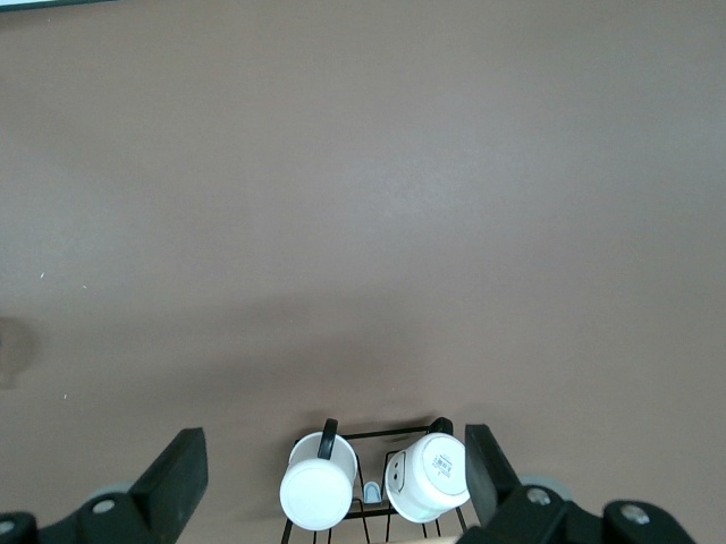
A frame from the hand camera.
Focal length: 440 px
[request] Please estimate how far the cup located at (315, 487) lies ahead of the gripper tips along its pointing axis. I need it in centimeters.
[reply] 33.2
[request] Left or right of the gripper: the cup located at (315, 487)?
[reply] left
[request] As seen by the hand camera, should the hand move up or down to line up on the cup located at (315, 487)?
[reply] down
